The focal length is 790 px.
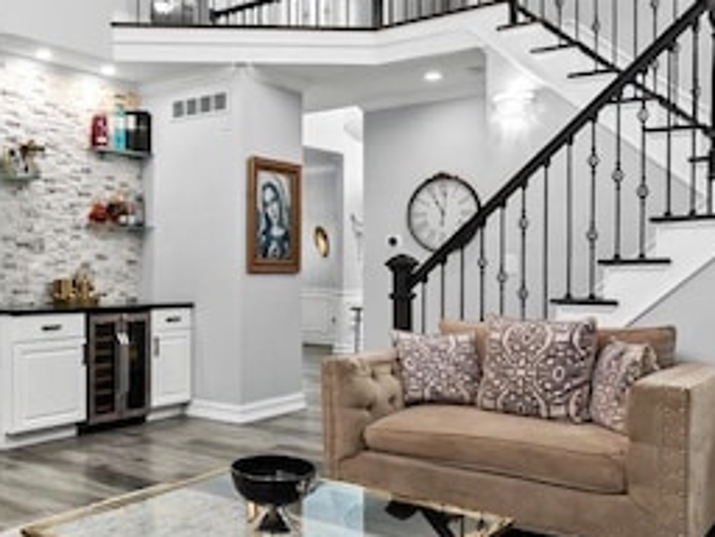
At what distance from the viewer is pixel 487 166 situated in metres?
7.14

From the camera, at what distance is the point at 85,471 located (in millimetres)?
4427

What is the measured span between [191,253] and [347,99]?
2227mm

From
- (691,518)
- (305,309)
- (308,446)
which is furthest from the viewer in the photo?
(305,309)

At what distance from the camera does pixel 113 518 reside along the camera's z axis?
7.40 feet

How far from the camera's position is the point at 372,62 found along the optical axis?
241 inches

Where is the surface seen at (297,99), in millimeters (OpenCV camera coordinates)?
(-559, -1426, 6682)

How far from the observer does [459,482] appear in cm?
351

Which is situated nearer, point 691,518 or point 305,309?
point 691,518

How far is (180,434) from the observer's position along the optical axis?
5506 mm

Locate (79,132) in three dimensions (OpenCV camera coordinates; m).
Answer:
(-2.24, -1.08, 5.99)

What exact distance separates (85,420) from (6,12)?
113 inches

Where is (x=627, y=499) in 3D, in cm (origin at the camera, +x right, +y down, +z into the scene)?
(98, 88, 324)

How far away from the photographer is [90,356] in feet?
17.6

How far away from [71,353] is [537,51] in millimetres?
3772

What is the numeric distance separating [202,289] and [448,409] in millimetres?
2929

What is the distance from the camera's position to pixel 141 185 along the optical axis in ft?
21.4

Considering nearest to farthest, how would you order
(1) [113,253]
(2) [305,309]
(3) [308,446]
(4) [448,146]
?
(3) [308,446], (1) [113,253], (4) [448,146], (2) [305,309]

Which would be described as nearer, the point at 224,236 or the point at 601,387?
the point at 601,387

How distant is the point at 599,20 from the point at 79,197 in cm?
430

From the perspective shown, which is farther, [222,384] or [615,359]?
[222,384]

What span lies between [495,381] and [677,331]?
0.93 metres

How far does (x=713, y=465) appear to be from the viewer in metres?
3.54
